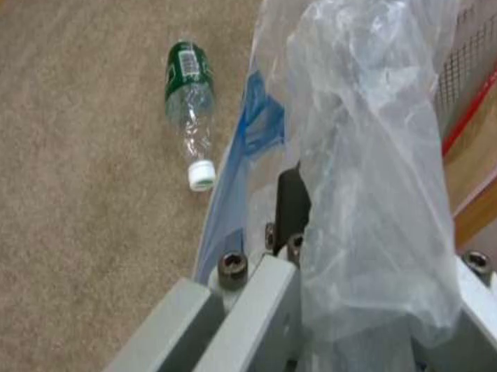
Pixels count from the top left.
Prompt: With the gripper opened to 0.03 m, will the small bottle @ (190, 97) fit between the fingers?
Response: No

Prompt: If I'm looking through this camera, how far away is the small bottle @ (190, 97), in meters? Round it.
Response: 0.40 m

